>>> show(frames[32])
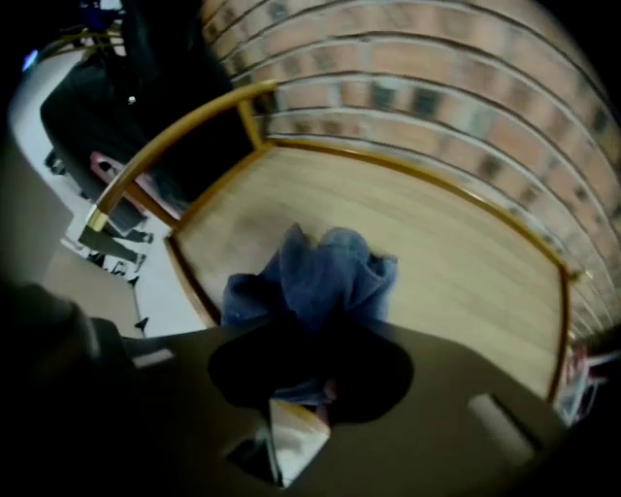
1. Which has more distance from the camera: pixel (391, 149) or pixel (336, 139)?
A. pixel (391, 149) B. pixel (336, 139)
B
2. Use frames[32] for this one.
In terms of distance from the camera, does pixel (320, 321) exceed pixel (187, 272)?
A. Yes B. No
B
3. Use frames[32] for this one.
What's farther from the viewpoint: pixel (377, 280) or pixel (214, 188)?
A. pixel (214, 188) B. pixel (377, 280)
A
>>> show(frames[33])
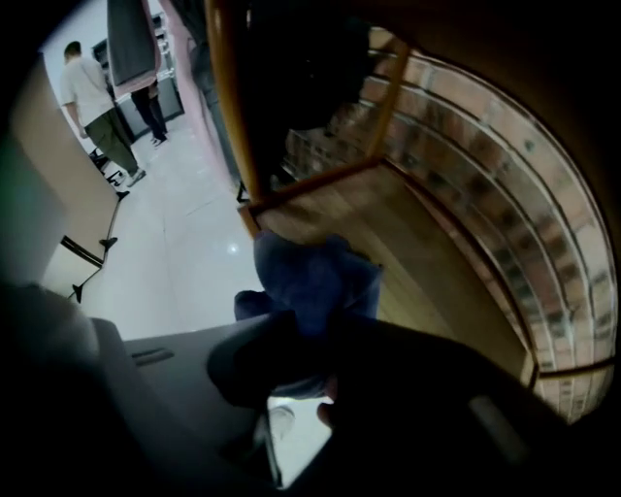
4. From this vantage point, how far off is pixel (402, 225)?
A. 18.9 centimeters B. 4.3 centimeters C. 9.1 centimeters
A
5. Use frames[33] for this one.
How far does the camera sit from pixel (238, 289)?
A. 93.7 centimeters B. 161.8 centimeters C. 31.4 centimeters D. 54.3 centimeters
D
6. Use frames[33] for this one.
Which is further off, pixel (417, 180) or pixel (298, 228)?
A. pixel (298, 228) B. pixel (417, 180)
B
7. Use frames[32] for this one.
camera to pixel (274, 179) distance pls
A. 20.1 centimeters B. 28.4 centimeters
A
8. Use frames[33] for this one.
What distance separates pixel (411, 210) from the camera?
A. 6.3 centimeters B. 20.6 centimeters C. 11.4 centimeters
B
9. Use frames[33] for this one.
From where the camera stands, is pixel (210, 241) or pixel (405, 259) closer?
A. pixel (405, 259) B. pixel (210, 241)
A
